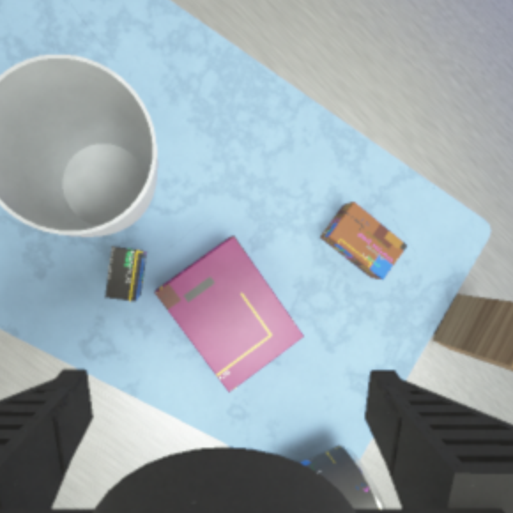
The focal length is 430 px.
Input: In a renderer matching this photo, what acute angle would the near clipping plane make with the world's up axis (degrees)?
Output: Roughly 79°.
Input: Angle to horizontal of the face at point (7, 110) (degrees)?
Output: Roughly 89°.
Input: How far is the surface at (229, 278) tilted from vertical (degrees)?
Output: Roughly 90°.
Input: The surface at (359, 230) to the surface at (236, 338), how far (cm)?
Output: Roughly 12 cm.
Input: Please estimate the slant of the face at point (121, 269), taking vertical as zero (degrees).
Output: Roughly 90°.
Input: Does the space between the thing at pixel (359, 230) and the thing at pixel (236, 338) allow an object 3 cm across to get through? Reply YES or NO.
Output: YES.
